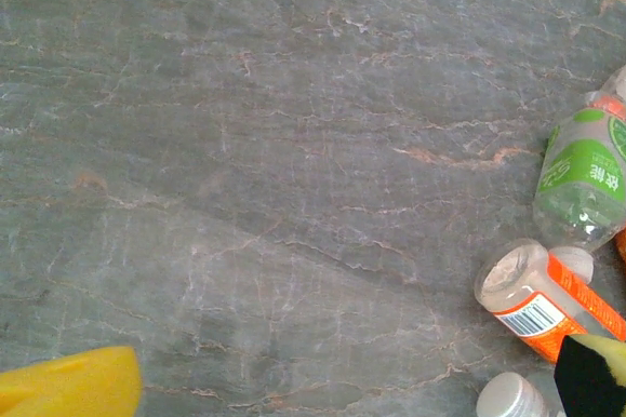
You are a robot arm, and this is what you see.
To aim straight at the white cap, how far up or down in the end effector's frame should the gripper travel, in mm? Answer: down 153 millimeters
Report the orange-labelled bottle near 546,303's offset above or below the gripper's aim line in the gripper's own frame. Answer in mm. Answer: down 102 millimeters
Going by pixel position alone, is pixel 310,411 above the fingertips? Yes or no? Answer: no
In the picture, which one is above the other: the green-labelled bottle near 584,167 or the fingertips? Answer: the green-labelled bottle near 584,167
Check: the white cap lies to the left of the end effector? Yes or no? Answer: no
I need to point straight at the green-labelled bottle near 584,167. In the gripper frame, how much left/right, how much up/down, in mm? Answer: right 180 millimeters, down 45 millimeters
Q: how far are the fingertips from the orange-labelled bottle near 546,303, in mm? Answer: ~217 millimeters
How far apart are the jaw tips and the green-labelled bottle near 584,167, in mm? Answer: ~298 millimeters
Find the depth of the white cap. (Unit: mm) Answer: ~256 millimeters
